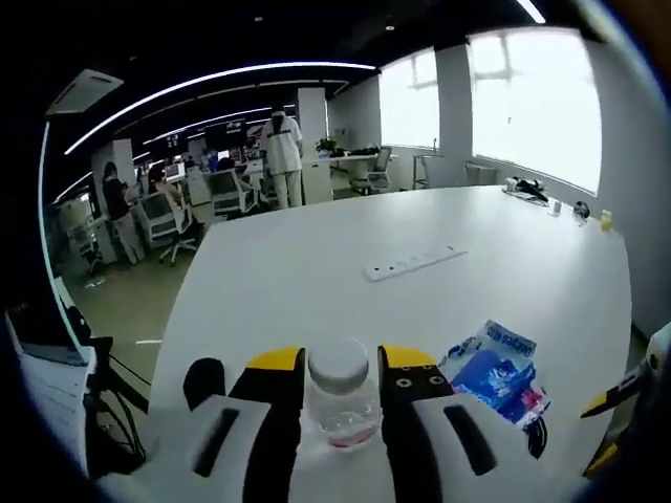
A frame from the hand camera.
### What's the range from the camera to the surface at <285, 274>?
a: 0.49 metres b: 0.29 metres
a

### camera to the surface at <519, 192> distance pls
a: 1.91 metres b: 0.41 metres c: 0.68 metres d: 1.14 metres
d

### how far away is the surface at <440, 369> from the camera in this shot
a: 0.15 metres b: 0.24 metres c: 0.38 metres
b

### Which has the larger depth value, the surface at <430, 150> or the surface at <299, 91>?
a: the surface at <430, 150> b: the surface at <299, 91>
b

